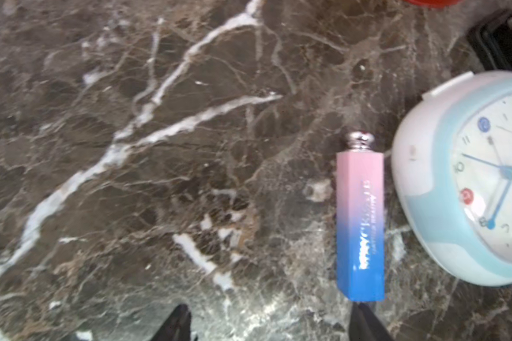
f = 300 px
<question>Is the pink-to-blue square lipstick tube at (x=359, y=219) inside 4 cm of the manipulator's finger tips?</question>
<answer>Nope.</answer>
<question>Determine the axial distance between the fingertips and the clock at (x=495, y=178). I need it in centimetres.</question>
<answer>6.7</answer>
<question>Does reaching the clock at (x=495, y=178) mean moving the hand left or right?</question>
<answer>right</answer>
